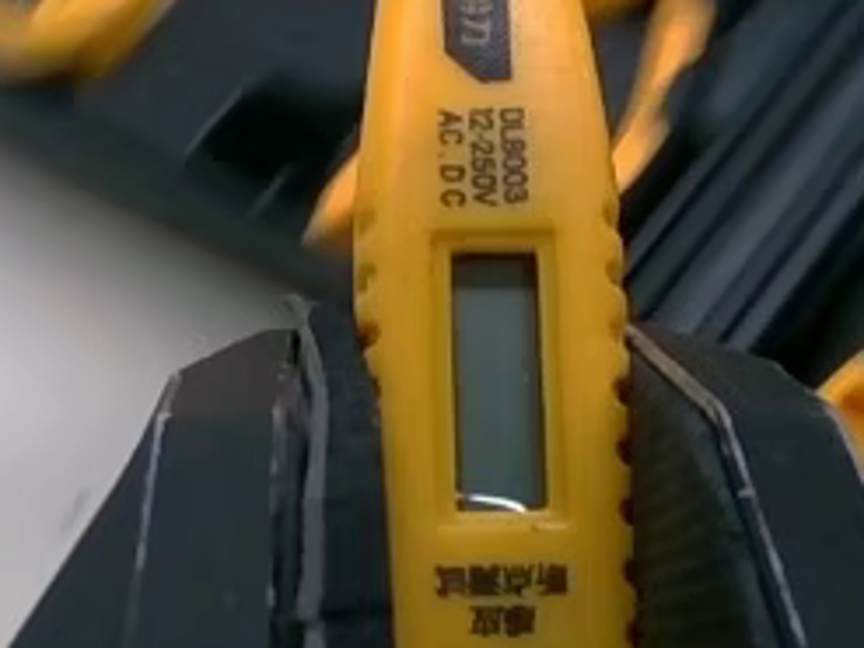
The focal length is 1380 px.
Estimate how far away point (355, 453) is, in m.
0.071
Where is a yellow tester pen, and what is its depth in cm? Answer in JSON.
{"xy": [491, 309], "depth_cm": 8.0}
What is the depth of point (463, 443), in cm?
7.8
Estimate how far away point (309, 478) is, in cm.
7.0
